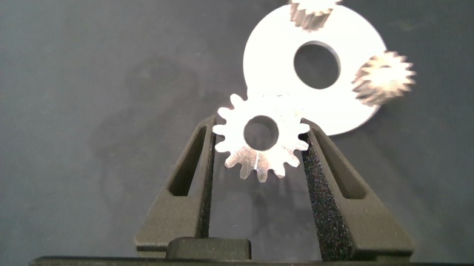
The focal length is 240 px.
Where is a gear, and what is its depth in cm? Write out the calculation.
Location: (269, 107)
Opposite edges: (259, 180), (262, 97)
Size in pixels = sqrt((262 - 259)^2 + (180 - 97)^2) = 83 px
Actual size: about 3.6 cm
Distance = focal length * actual size / size in pixels = 240 * 3.6 / 83 = 10.4 cm
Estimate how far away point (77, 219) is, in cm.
21.1
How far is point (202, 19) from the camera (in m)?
0.243
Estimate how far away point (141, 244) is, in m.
0.064
